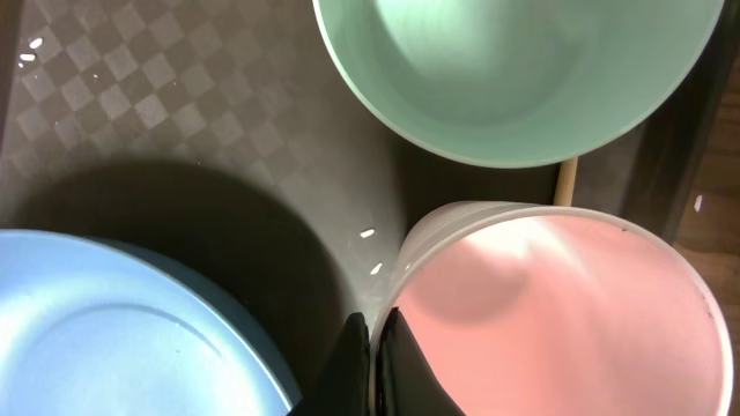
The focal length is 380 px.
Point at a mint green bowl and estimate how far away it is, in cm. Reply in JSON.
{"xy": [510, 81], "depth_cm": 15.7}
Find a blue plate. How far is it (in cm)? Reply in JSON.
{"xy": [121, 346], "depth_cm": 17.7}
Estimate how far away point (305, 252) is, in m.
0.17
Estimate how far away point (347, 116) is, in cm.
16.3
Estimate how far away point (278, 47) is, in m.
0.16
